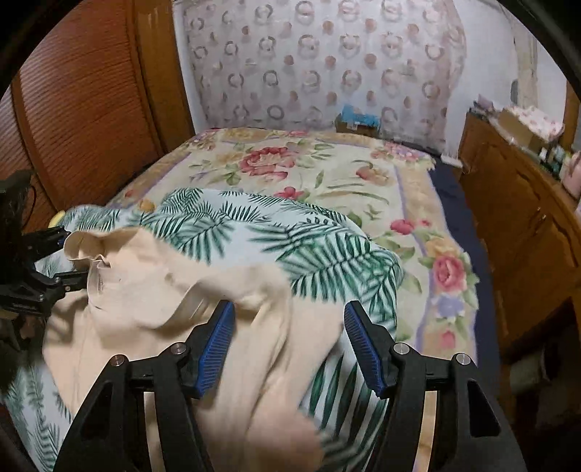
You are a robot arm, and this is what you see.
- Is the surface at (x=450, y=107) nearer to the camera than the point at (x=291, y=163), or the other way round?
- the point at (x=291, y=163)
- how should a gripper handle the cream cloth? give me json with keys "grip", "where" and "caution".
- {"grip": "gentle pinch", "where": "an edge or corner", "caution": "don't pinch up the leafy sheet underneath"}
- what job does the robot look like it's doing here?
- handling or folding a cloth on a bed
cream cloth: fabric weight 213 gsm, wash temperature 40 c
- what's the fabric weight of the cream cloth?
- 213 gsm
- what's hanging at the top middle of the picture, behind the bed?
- it's a pale curtain with a pattern of ring shapes on it.
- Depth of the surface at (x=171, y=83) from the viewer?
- Somewhere near 1318 mm.
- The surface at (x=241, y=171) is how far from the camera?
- The depth is 841 mm.
